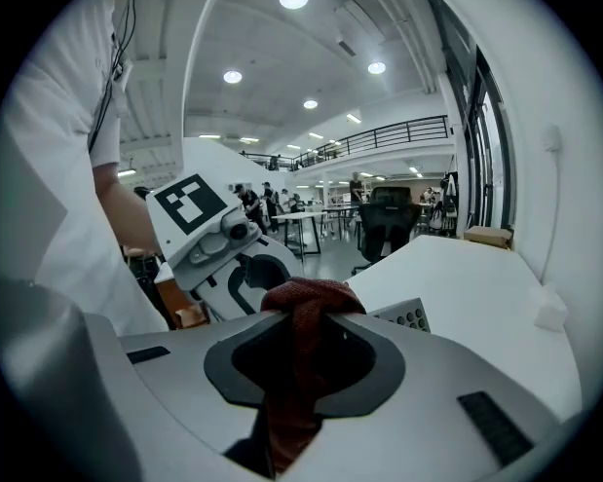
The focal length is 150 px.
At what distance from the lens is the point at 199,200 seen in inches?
4.87

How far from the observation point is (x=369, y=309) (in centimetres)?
29.1

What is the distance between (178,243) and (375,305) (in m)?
0.364

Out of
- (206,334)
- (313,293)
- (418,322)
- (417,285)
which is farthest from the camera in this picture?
(417,285)

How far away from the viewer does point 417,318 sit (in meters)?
0.123

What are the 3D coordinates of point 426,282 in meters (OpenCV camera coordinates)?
(0.362, 0.125, 0.342)

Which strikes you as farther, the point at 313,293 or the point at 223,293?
the point at 223,293

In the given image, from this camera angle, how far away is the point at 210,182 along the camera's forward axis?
0.453 feet

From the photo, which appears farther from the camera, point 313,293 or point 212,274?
point 212,274

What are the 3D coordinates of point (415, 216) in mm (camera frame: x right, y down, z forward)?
(972, -205, 1052)

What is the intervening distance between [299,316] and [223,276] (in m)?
0.083

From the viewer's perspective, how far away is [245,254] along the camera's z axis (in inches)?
5.98

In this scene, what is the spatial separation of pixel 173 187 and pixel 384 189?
1.281 m

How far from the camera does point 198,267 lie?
0.405ft

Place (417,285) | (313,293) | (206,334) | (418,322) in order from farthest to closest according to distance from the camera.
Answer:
(417,285) > (418,322) > (313,293) > (206,334)

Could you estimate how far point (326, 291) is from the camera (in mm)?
97

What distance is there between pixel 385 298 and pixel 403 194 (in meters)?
1.037

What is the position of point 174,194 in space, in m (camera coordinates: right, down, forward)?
(-0.119, -0.043, 0.110)

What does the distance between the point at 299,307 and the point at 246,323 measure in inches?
1.47

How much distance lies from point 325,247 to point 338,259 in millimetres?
683

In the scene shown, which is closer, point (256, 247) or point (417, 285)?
point (256, 247)

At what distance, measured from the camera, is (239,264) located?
14.3cm

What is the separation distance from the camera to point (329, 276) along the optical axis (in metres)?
1.989
